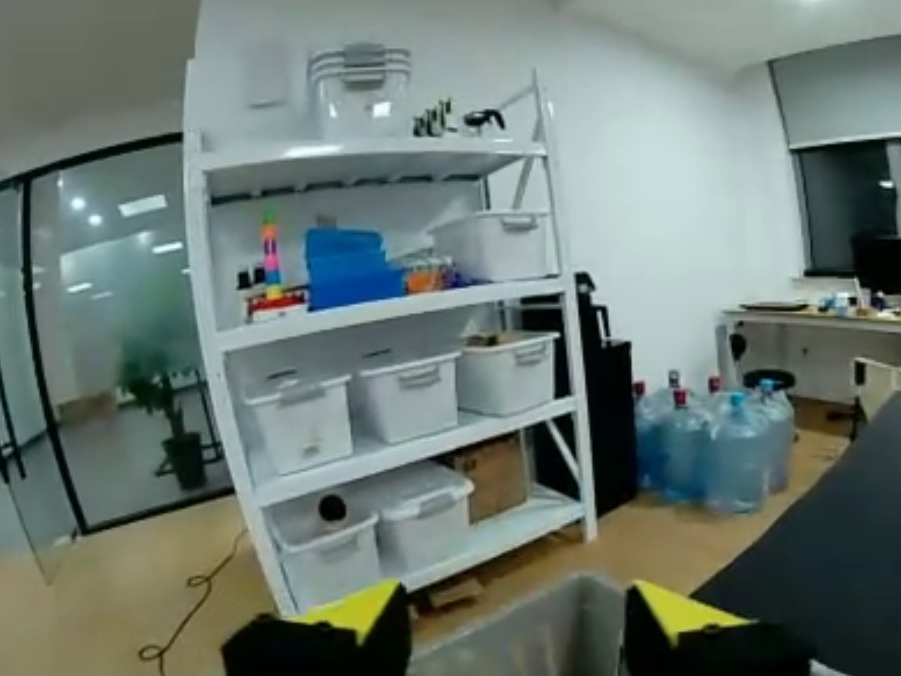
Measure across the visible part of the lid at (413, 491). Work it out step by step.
Real size ≈ 33.7 cm
Opposite edges: (366, 506), (466, 476)
Size in the image = √((466 - 366)² + (506 - 476)²) = 104 px
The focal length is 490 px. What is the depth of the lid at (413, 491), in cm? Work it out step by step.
Distance from the camera = focal length · real size / size in the image = 490 · 33.7 / 104 = 158.8 cm
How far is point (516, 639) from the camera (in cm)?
23.6
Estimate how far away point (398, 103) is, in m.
1.241
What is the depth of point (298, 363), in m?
1.620
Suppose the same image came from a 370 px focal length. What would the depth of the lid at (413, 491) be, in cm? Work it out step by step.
Distance from the camera = focal length · real size / size in the image = 370 · 33.7 / 104 = 119.9 cm
